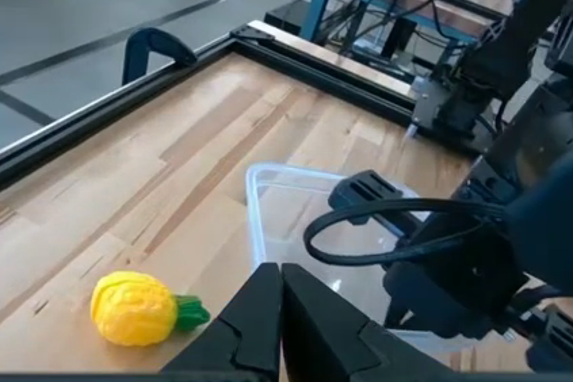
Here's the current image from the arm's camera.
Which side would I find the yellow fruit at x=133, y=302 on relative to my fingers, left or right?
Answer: Left
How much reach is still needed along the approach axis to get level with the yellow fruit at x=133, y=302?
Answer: 145 mm
